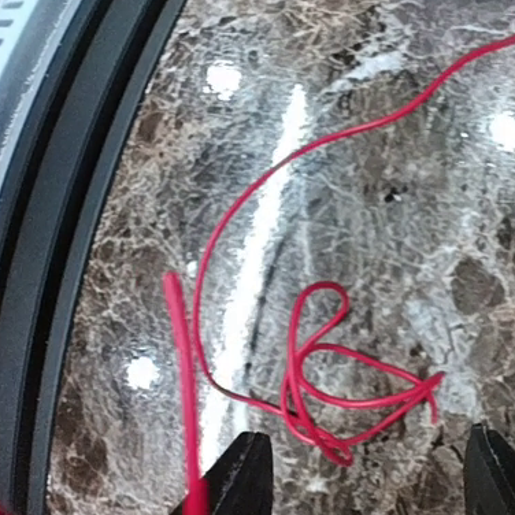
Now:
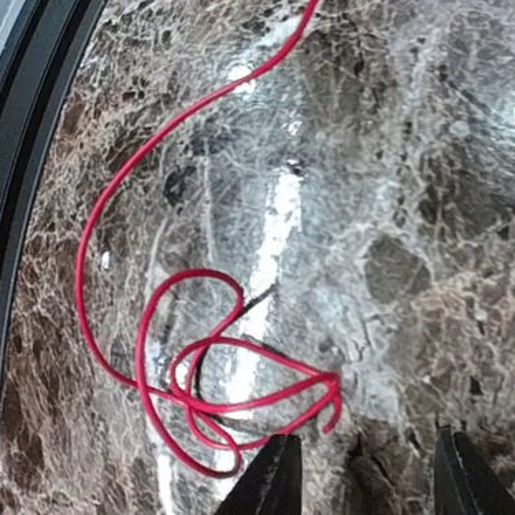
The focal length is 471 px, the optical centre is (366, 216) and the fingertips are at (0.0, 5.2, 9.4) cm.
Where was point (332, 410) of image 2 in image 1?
[419, 407]
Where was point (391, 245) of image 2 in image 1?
[473, 266]
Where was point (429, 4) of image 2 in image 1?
[503, 57]
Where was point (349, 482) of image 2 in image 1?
[430, 469]
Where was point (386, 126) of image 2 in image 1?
[470, 163]
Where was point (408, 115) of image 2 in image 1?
[488, 155]
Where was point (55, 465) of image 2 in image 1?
[121, 468]
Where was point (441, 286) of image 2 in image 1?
[513, 301]
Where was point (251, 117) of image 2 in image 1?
[346, 144]
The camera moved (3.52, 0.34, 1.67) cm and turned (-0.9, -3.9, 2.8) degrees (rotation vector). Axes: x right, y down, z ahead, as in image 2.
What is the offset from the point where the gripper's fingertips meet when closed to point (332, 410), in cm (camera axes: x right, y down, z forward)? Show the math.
Match in image 1: (419, 407)
Lens distortion: significant, but it mostly cancels in the depth
With the camera's turn undone = (419, 407) rotated by (0.9, 3.9, -2.8) degrees = (460, 397)
Shift in x = 460 - 332 = 128 px
Pixels from centre = 460 - 366 = 94 px
Depth = (focal length × move right - pixels from centre × move ahead) / shift = (471 × 3.52 - 94 × 1.67) / 128 = (1657.92 - 156.98) / 128 = 1500.94 / 128 = 11.7 cm
Right of the camera ≈ -0.9 cm
Down from the camera ≈ 5.1 cm
From the fingertips = (right, down, depth) - fingertips = (-0.9, 5.1, 11.7) - (0.0, 5.2, 9.4) = (-0.9, -0.1, 2.3) cm
Would closing now pinch that exact spot? no
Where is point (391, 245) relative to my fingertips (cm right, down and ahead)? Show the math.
Match in image 1: (473, 266)
Lens distortion: small
With the camera's turn undone = (473, 266) rotated by (0.9, 3.9, -2.8) degrees = (509, 253)
Shift in x = 509 - 391 = 118 px
Pixels from centre = 509 - 366 = 143 px
Depth = (focal length × move right - pixels from centre × move ahead) / shift = (471 × 3.52 - 143 × 1.67) / 118 = (1657.92 - 238.81) / 118 = 1419.11 / 118 = 12.0 cm
Right of the camera = (x - centre x) × depth / focal length = (391 - 366) × 12.0 / 471 = 0.6 cm
Down from the camera = (y - centre y) × depth / focal length = (245 - 216) × 12.0 / 471 = 0.7 cm
From the fingertips = (right, down, depth) - fingertips = (0.6, 0.7, 12.0) - (0.0, 5.2, 9.4) = (0.6, -4.5, 2.6) cm
Would closing now pinch that exact spot? no
